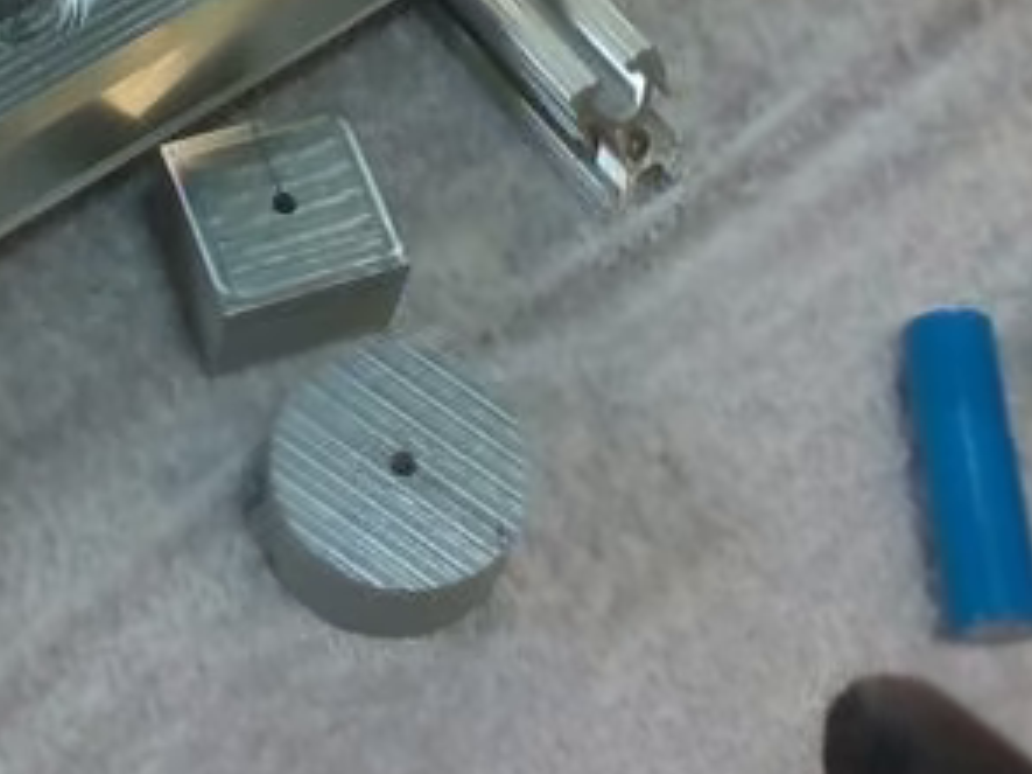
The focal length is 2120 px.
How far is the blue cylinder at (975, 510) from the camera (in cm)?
41.9
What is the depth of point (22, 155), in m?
0.401
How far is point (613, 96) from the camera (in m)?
0.450
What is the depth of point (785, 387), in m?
0.439
